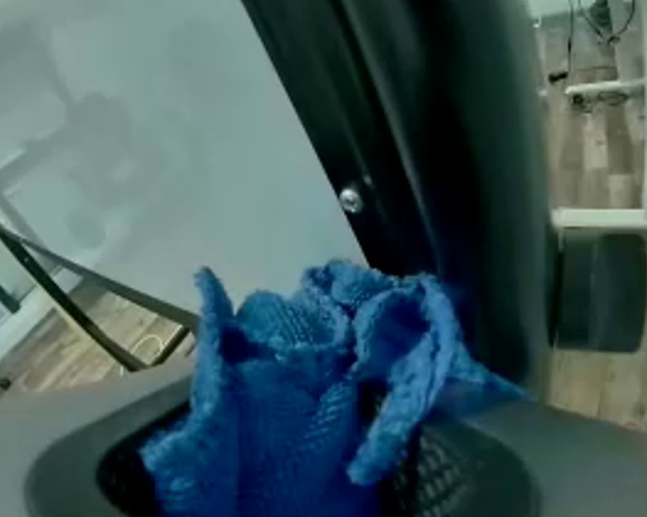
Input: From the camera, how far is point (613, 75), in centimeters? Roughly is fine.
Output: approx. 147 centimeters
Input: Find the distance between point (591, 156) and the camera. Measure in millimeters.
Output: approx. 1295 millimeters
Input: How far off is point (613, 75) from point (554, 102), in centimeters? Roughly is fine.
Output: approx. 36 centimeters
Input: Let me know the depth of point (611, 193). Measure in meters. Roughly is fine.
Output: approx. 1.16 meters
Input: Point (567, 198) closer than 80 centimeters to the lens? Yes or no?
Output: no
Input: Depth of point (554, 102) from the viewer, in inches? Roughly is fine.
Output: approx. 62 inches
